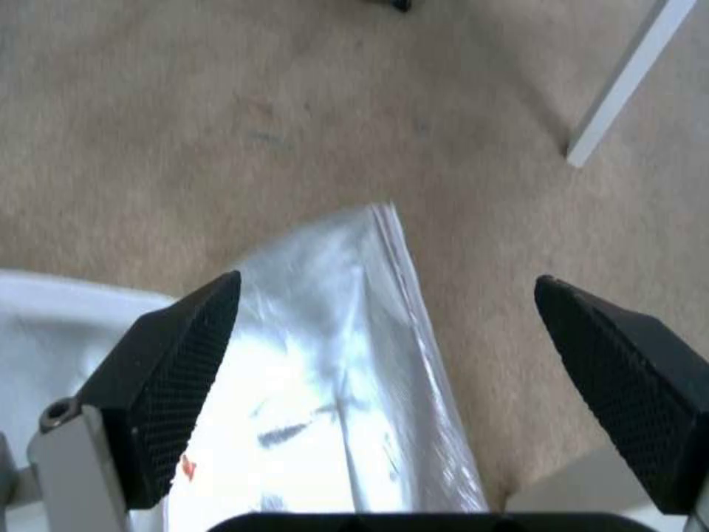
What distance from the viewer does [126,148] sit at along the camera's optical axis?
1.763 ft

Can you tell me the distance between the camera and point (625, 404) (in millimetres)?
83

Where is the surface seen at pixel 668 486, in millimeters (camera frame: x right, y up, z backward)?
(64, -34, -73)

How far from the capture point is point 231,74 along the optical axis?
2.127 feet

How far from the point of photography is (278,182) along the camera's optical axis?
1.783 feet

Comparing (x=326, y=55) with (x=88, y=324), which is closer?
(x=88, y=324)

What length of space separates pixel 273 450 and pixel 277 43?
578mm

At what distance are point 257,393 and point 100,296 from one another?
21.7 centimetres

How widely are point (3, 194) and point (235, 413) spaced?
40.4cm

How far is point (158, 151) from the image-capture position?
21.33 inches

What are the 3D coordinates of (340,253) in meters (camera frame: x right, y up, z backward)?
(-0.020, 0.014, -0.483)

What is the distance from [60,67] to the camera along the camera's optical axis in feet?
2.008

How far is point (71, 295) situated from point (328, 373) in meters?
0.317

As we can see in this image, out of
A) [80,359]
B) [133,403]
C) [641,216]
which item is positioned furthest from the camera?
[641,216]

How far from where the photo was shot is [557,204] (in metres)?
0.589

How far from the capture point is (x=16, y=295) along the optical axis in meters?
0.416

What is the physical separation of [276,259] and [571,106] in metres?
0.641

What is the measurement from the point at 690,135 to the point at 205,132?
927mm

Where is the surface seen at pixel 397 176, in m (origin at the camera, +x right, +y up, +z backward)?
(0.068, 0.109, -0.581)

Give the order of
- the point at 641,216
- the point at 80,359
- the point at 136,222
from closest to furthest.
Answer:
the point at 80,359
the point at 136,222
the point at 641,216

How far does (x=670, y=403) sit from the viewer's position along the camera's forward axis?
0.070m

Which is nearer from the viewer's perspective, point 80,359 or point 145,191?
point 80,359
